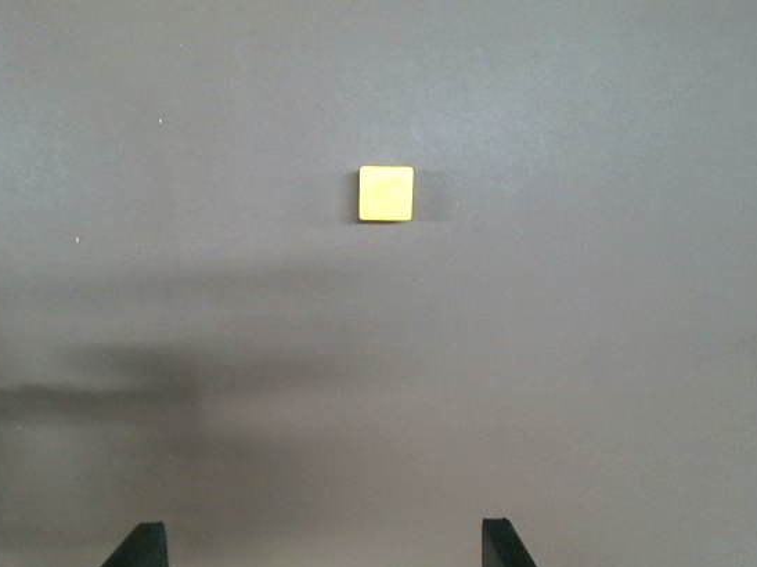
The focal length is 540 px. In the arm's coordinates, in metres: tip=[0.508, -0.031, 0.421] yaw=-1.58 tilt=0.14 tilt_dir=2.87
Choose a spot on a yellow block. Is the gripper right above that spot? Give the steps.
Yellow block: at (386, 186)
Spot straight below the gripper: (360, 290)
Gap right in the picture ≈ 0.027 m
Gap up in the picture ≈ 0.108 m
Picture right, in the arm's axes = (cos(yaw), sin(yaw)) = (cos(-1.58), sin(-1.58)) = (-0.009, -1.000)
Picture up, in the arm's axes = (-sin(yaw), cos(yaw)) = (1.000, -0.009)
Move = gap right * picture right + gap up * picture up = 0.027 * (-0.009, -1.000) + 0.108 * (1.000, -0.009) = (0.108, -0.028) m
Goal = tip + move = (0.508, -0.031) + (0.108, -0.028) = (0.616, -0.059) m
Distance to move = sqrt(0.108^2 + (-0.028)^2) = 0.112 m
Lined up (within 0.02 m)? 0.112 >= 0.02, so no
